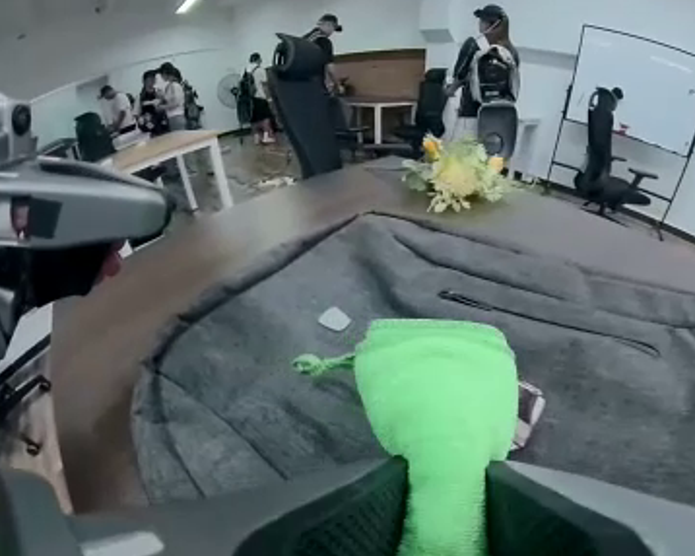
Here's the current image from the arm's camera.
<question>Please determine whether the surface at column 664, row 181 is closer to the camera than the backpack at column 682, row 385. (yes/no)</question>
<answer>No</answer>
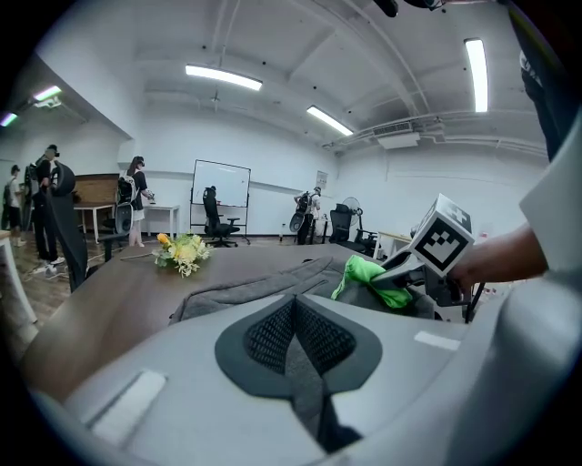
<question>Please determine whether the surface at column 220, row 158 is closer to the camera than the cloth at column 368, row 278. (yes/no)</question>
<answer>No</answer>
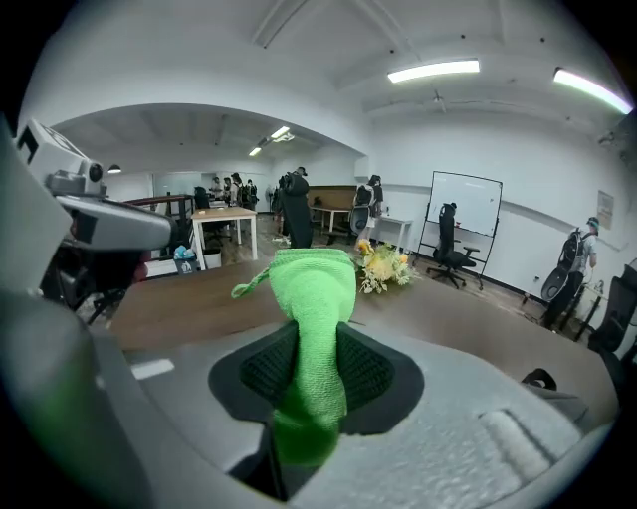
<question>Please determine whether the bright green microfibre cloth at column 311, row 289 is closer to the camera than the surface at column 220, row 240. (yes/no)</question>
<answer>Yes</answer>
